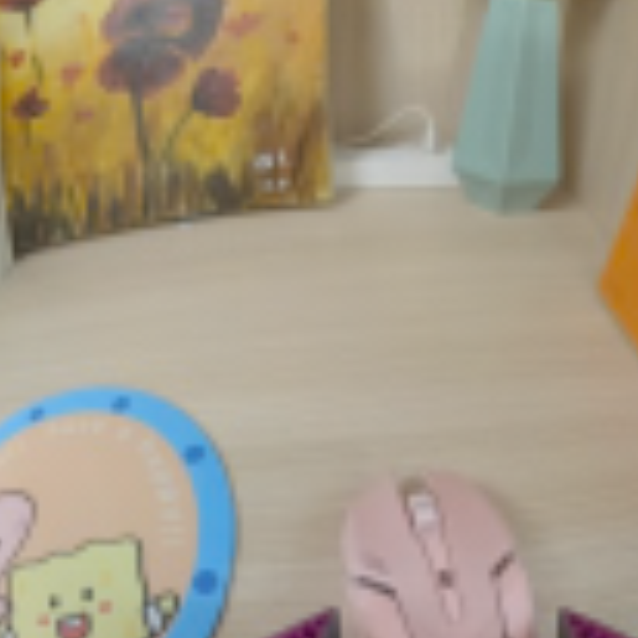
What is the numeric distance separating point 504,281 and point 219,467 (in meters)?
0.234

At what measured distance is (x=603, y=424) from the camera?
0.839 ft

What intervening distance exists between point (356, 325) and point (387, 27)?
329 millimetres

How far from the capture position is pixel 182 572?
215 mm

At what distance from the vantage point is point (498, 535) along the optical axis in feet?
0.583

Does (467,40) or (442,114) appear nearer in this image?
(467,40)

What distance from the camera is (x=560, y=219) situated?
44.4 centimetres

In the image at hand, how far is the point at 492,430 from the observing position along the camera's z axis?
261 mm

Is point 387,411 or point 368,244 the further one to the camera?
point 368,244

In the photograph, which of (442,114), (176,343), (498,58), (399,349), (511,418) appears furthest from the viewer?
(442,114)

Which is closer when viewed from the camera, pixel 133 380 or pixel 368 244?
pixel 133 380

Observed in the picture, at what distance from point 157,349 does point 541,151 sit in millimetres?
329

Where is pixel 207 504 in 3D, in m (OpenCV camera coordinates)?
(-0.056, 0.085, 0.243)

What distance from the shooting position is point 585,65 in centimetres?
42.4

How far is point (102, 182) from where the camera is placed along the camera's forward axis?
472mm

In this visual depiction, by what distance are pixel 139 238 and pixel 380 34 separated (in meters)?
0.300

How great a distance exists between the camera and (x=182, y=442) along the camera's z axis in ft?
0.908

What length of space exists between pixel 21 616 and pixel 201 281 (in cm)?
26.7

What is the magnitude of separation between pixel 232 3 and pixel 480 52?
211mm

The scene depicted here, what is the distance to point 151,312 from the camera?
381 mm

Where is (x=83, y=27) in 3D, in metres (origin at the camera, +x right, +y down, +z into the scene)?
(-0.234, -0.275, 0.407)

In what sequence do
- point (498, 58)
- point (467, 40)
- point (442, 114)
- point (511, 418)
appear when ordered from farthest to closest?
point (442, 114) → point (467, 40) → point (498, 58) → point (511, 418)

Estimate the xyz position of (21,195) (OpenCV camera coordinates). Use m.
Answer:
(-0.309, -0.136, 0.477)
